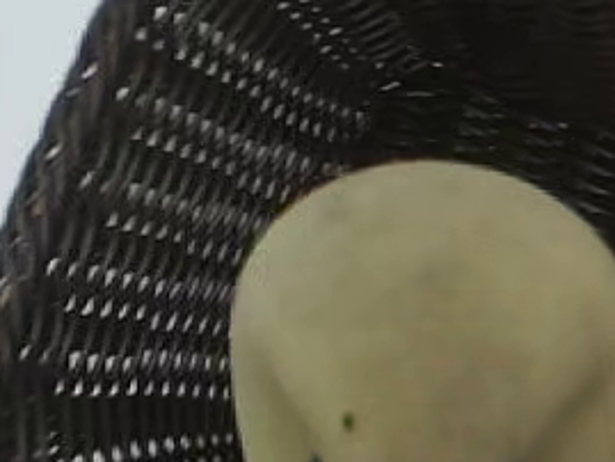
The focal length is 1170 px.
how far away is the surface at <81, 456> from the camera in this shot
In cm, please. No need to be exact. 30 centimeters from the camera.
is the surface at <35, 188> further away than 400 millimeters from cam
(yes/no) No.
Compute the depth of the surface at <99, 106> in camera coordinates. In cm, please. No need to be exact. Estimated at 29 centimeters.
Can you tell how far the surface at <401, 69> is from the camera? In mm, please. 349 millimeters or so.
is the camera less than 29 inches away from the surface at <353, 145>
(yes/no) Yes.
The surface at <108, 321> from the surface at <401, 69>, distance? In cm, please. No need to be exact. Roughly 12 centimeters in a straight line.
